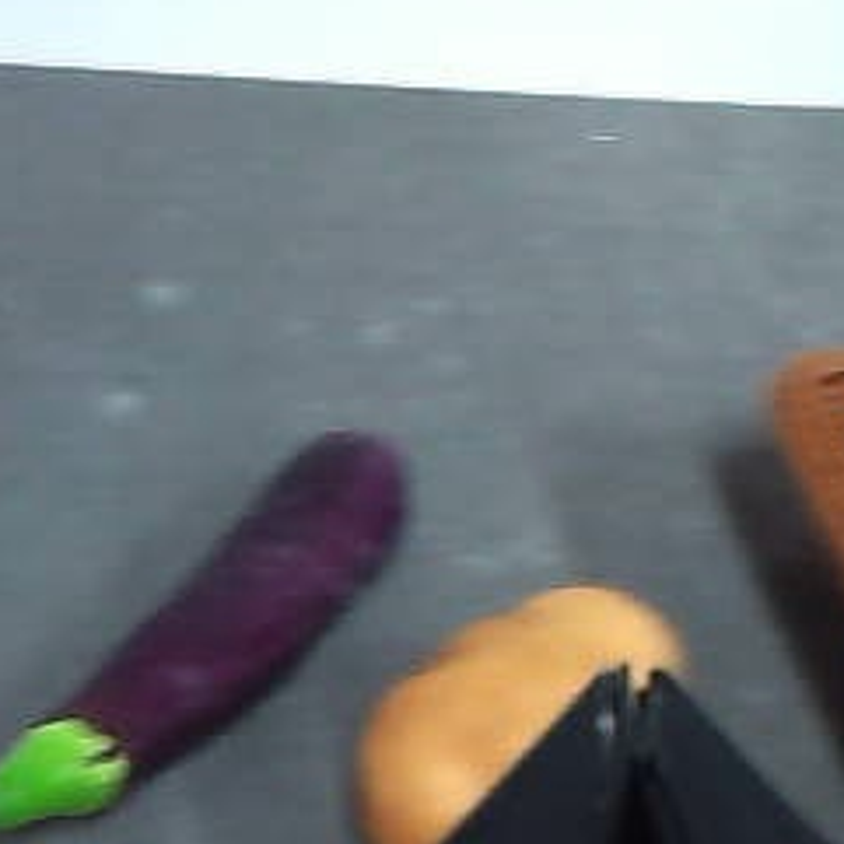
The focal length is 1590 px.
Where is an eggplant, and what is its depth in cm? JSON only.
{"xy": [274, 583], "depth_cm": 43.7}
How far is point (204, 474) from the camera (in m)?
0.520
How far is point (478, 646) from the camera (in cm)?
40.0
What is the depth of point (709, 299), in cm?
67.6
